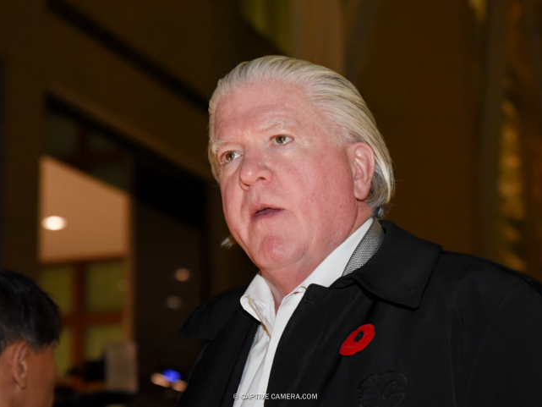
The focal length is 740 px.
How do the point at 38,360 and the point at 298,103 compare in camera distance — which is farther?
the point at 38,360

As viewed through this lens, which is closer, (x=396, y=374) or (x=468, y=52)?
(x=396, y=374)

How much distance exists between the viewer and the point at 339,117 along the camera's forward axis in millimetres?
1648

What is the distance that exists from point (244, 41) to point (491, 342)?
682 cm

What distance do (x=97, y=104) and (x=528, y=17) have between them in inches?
438

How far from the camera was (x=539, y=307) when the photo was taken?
4.07 feet

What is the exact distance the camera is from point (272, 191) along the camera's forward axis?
1534mm

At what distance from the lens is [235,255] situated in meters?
7.63

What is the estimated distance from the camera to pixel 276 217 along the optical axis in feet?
5.07

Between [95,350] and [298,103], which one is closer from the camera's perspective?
[298,103]

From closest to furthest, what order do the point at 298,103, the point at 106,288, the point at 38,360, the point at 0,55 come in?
the point at 298,103
the point at 38,360
the point at 0,55
the point at 106,288

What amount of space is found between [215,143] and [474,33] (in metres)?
13.4

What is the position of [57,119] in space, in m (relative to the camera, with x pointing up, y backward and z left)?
(0.62, -5.50, 1.59)

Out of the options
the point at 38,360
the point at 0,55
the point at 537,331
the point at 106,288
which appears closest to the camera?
the point at 537,331

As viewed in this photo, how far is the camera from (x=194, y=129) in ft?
23.0

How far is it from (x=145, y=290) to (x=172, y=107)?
5.86 ft

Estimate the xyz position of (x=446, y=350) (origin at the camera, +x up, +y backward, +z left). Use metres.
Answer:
(-0.25, -1.25, -0.30)

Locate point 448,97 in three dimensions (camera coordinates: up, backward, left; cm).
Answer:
(182, -1267, -306)

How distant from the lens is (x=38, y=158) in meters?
4.82

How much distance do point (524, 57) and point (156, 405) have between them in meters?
12.1

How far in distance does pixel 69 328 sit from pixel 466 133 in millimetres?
7627

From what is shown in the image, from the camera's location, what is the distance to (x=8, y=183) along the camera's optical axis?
4.57 m

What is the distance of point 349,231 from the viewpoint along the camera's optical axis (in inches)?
64.3
